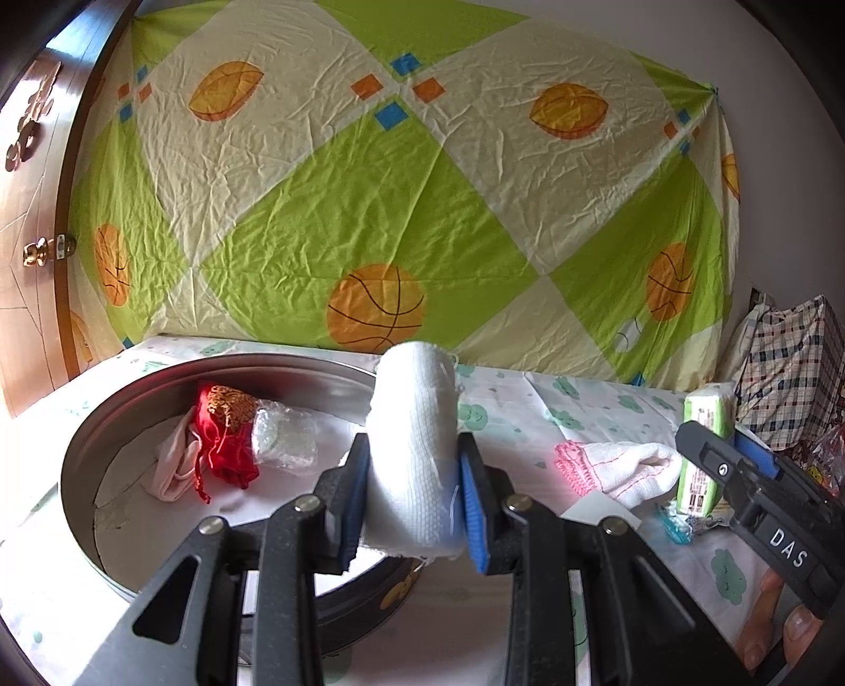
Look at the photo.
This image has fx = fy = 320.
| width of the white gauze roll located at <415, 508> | 2.8 cm |
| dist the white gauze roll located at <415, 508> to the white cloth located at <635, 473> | 23.2 cm |
